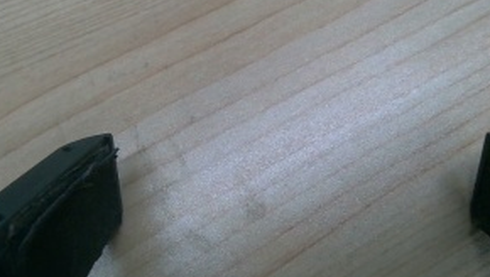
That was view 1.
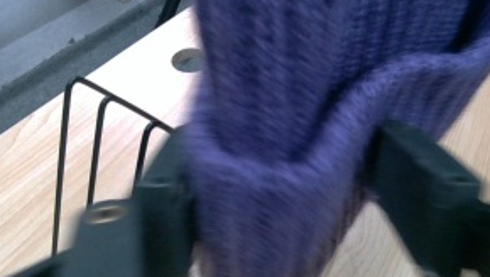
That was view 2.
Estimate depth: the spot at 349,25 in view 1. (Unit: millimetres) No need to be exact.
114
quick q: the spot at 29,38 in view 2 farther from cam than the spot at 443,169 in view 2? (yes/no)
yes
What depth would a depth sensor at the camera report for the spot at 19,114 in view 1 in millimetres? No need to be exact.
111
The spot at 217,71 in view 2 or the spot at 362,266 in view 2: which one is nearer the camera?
spot at 217,71 in view 2
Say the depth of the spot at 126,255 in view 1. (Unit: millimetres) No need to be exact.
99
